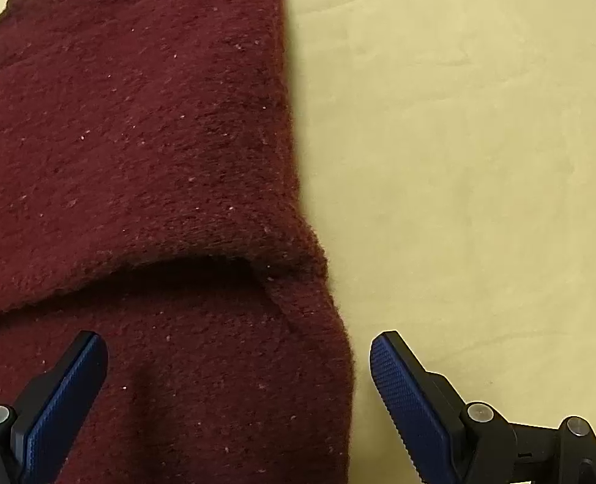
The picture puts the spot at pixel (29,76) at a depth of 15.8 centimetres.
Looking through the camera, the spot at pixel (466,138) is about 16.9 centimetres away.
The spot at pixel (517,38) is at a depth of 18.7 centimetres.
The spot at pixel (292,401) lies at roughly 13.5 centimetres from the camera.
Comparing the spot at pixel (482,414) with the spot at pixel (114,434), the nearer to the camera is the spot at pixel (482,414).
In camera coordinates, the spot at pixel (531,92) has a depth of 17.8 centimetres.
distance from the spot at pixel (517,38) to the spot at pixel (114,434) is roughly 30.8 centimetres
